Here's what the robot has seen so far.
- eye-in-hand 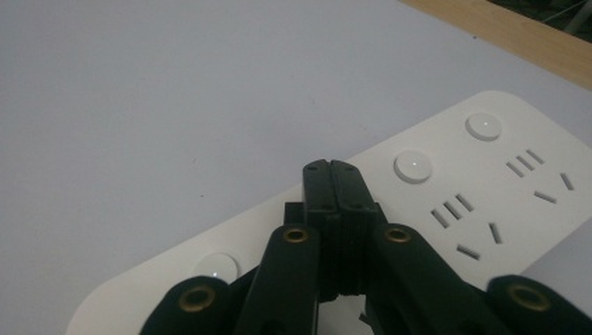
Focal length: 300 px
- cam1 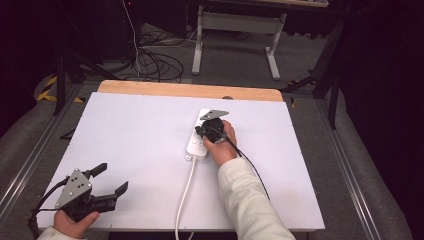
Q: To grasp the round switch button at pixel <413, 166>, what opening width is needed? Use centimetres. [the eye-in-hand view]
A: 1.5
